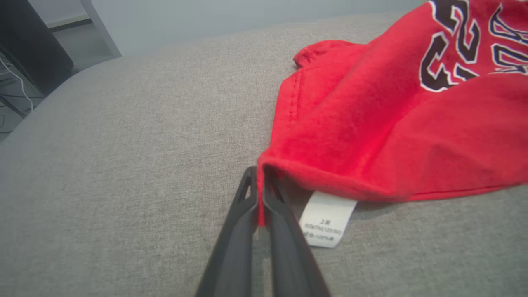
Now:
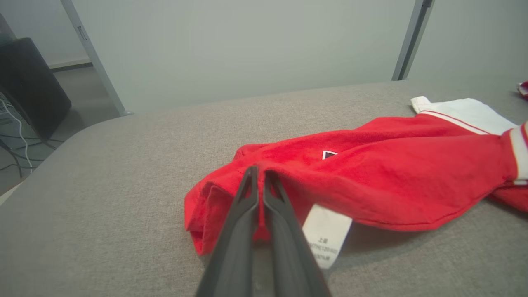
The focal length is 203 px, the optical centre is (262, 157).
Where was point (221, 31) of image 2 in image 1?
out of view
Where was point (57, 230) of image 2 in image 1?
[42, 163]
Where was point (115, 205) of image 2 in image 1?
[102, 136]
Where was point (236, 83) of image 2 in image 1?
[242, 24]
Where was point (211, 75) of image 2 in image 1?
[214, 14]
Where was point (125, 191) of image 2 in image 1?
[113, 122]
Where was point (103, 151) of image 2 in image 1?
[92, 87]
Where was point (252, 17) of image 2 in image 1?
out of view
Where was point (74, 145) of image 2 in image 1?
[64, 85]
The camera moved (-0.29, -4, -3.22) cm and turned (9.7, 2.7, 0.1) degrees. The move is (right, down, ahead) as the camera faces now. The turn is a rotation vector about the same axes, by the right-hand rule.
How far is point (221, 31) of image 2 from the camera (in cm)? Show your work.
Same point in image 1: out of view, so can't triangulate
Estimated depth ≈ 57.0 cm
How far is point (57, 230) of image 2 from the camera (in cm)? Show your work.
Same point in image 1: (42, 163)
Lens distortion: too large to triangulate
Estimated depth ≈ 19.9 cm
